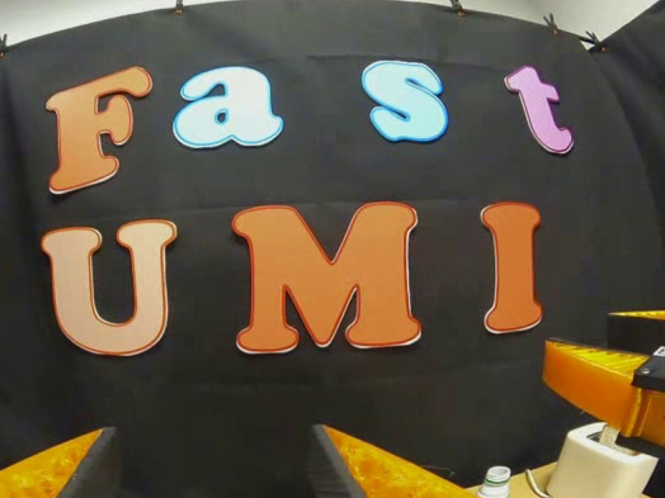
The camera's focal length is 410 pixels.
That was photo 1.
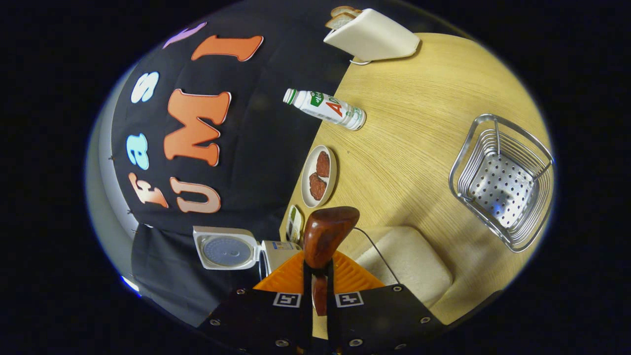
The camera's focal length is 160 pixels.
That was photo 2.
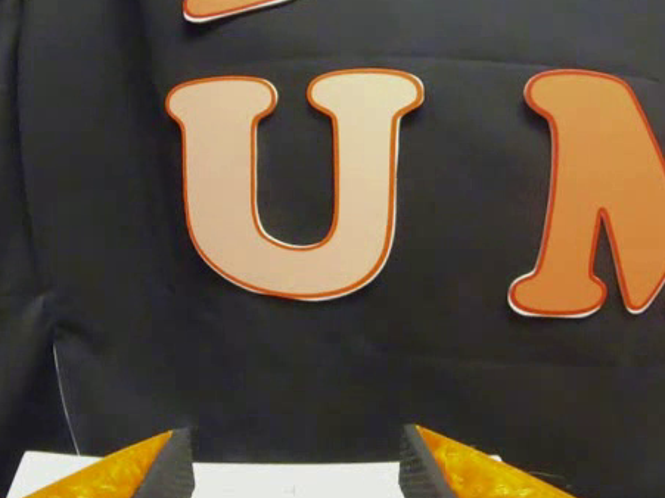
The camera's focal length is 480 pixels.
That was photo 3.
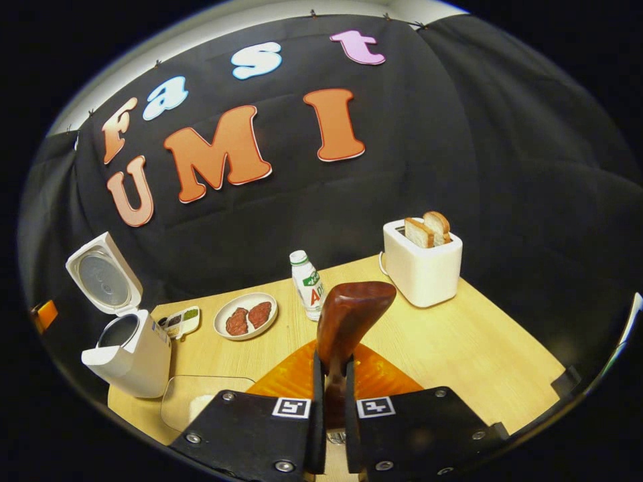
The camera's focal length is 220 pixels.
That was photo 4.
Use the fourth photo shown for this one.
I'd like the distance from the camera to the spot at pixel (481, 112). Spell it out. forty-six centimetres
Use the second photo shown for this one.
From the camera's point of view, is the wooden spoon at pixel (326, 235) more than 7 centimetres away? yes
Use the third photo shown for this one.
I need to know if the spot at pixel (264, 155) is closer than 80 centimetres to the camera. yes
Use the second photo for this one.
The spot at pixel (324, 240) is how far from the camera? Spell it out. nine centimetres
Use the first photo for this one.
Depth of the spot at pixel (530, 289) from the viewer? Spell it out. seventy-eight centimetres
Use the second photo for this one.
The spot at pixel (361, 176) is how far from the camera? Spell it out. thirty-three centimetres
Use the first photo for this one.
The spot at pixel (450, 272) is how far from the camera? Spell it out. seventy-eight centimetres
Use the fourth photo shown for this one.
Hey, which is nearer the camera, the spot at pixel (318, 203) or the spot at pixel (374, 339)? the spot at pixel (374, 339)
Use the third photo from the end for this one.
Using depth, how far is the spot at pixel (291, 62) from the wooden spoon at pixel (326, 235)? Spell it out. sixty-six centimetres
